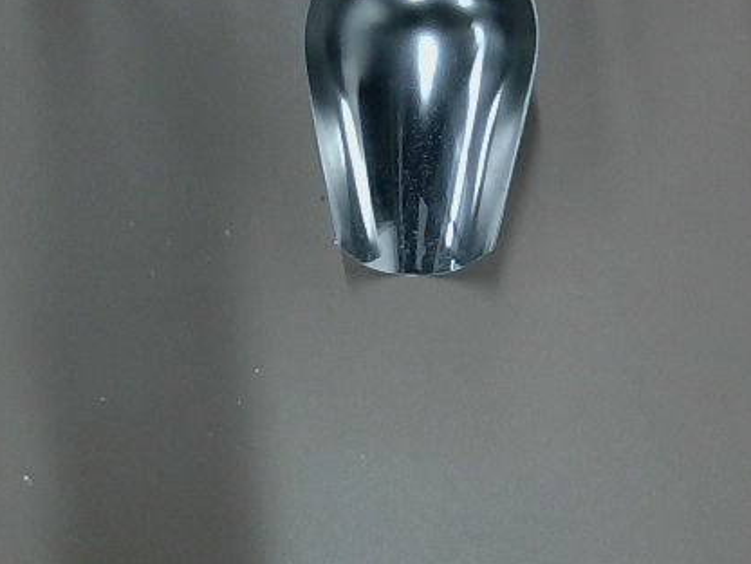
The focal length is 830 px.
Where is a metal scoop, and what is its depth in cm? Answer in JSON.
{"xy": [425, 161], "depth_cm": 34.9}
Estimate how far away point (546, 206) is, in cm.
37.7
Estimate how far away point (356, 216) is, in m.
0.354
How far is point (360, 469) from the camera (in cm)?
37.4
